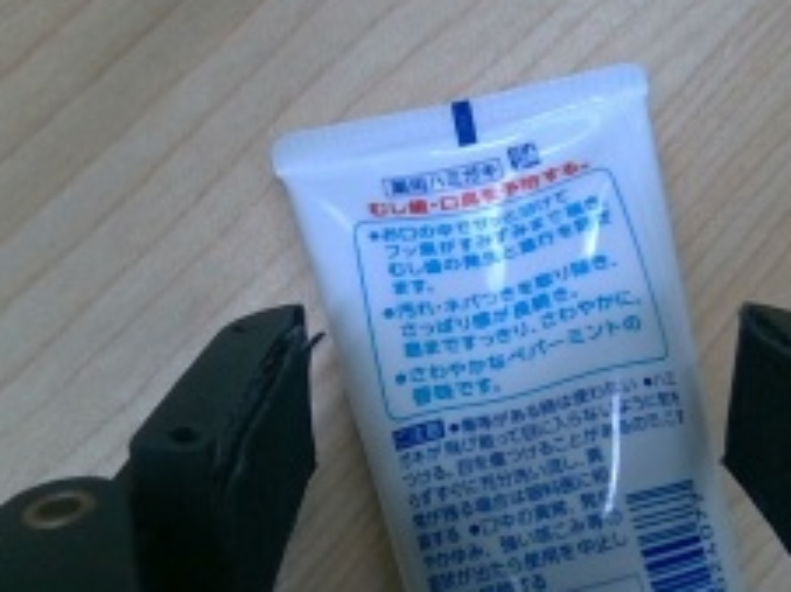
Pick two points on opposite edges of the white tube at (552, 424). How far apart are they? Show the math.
True size ~ 4.7 cm
Endpoints: (368, 459), (698, 397)
Size in pixels = sqrt((698 - 368)**2 + (459 - 397)**2) = 336 px
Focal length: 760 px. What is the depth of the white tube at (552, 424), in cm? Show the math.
Distance from the camera = focal length * true size / size in pixels = 760 * 4.7 / 336 = 10.6 cm
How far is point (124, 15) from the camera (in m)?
0.132
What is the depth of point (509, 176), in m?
0.123
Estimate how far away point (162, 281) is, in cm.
12.7
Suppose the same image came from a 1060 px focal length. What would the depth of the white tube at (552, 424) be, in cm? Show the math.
Distance from the camera = focal length * true size / size in pixels = 1060 * 4.7 / 336 = 14.8 cm
